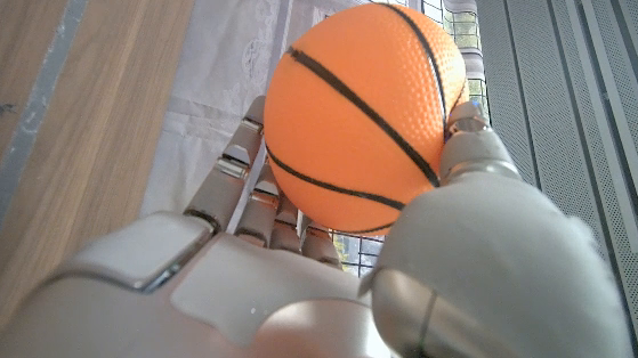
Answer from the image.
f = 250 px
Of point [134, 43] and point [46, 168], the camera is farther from point [134, 43].
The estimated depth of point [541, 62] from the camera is 141.6 cm.
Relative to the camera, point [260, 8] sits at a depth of 64.8 cm.
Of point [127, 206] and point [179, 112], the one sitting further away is point [179, 112].
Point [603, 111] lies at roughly 118.3 cm from the camera.
